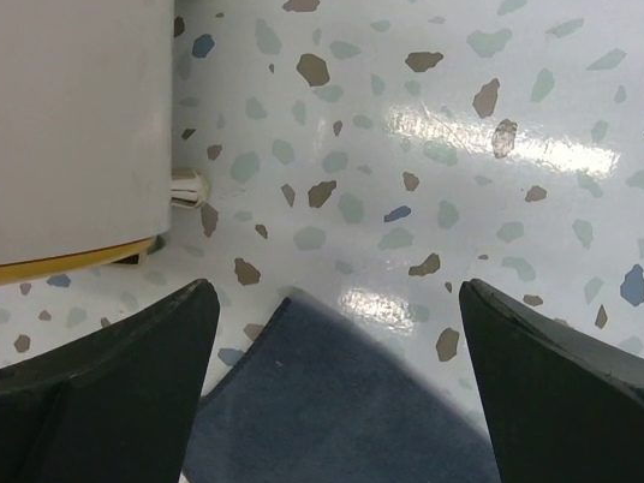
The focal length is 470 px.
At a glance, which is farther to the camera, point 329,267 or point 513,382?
point 329,267

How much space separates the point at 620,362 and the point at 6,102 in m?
0.16

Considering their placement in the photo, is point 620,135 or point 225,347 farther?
point 225,347

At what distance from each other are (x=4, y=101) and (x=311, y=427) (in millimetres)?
232

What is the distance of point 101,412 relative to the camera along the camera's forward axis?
3.22 inches

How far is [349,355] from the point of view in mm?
272

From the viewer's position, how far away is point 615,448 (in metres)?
0.06

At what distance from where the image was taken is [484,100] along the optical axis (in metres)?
0.25

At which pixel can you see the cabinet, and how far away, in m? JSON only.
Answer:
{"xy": [55, 95], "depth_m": 0.141}

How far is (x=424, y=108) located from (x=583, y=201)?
0.318ft

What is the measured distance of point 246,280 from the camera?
297 mm

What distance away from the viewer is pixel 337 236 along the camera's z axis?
27.8 centimetres

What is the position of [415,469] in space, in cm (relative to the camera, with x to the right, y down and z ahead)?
(5.4, 13.3, 27.4)

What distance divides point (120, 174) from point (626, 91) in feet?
0.78

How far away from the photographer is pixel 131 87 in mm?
170

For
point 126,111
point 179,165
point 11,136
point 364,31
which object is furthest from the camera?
point 179,165

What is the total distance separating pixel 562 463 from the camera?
81mm

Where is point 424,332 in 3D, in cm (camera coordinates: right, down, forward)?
(6.0, 5.2, 27.2)
